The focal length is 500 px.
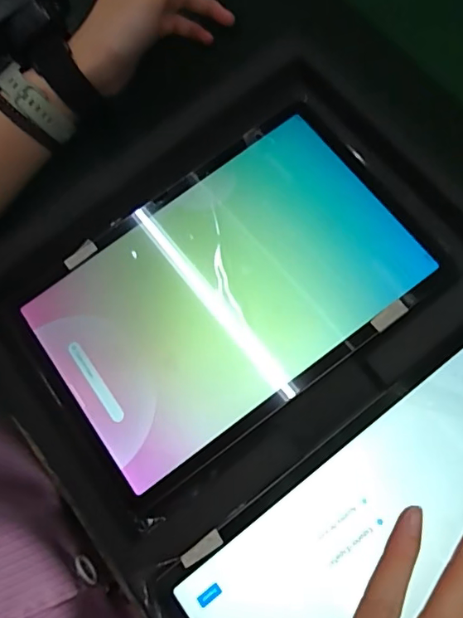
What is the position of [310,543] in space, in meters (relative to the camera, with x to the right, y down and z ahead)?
(0.043, 0.128, 0.270)

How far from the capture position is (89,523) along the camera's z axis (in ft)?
1.041

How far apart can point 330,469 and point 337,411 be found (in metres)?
0.034

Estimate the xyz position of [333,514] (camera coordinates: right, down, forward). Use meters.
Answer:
(0.057, 0.114, 0.275)

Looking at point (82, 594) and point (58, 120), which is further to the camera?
point (58, 120)

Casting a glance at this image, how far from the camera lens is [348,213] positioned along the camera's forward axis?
0.335 meters

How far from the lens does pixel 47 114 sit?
1.135 feet

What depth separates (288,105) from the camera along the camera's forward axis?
0.348 m

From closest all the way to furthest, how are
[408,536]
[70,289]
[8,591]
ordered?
[408,536]
[8,591]
[70,289]

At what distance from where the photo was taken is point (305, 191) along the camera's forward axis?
343mm

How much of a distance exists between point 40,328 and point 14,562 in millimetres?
140

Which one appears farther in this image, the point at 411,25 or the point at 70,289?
the point at 411,25

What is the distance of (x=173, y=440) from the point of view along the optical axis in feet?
1.017

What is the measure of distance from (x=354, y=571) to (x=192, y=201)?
0.248 m

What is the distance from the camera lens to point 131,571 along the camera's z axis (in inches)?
10.69

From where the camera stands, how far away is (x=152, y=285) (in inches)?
13.39

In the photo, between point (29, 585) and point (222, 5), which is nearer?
point (29, 585)

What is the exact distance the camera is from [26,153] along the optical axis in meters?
0.355

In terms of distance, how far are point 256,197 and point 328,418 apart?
15.5cm

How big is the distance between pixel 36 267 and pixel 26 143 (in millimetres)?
87

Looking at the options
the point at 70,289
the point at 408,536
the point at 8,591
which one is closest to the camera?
the point at 408,536

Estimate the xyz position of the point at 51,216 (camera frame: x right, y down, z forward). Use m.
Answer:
(-0.123, -0.064, 0.350)

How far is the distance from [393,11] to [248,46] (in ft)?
0.385
